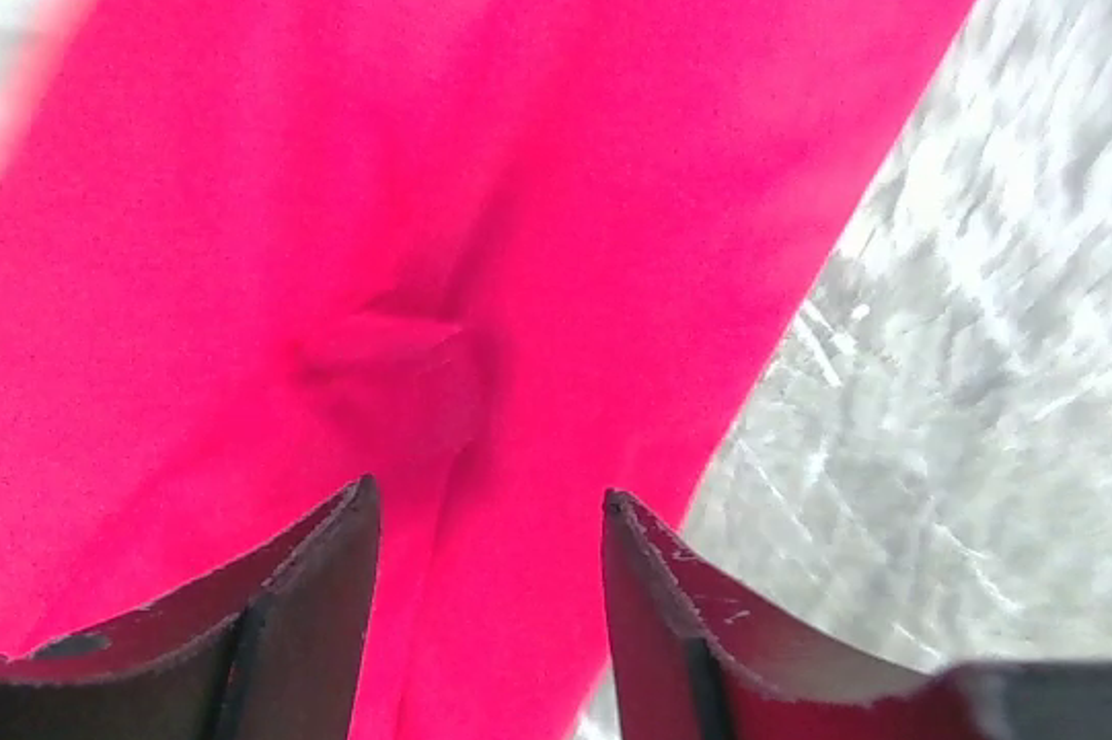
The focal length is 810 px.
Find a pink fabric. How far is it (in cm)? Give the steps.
Location: (457, 204)
Edges: (57, 71), (722, 431)
Span in pixels = √((722 - 57)² + (431 - 71)²) = 756 px
Physical span ≈ 19.7 cm
Distance = focal length × physical span / span in pixels = 810 × 19.7 / 756 = 21.1 cm
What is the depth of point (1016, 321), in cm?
24.9
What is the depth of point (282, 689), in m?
0.091
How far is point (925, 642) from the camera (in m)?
0.257
